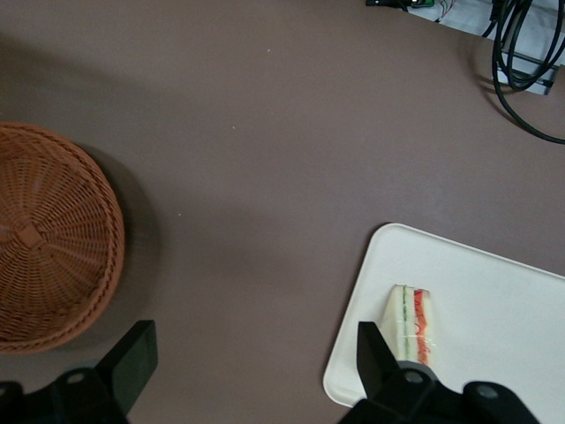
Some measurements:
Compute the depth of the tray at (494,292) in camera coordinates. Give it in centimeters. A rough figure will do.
47 cm
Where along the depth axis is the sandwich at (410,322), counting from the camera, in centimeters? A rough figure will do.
43 cm
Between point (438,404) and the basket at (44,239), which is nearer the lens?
point (438,404)
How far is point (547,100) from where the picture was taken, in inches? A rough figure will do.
18 in
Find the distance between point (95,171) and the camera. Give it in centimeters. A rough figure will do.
42 cm
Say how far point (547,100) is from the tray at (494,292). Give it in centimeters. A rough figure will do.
27 cm
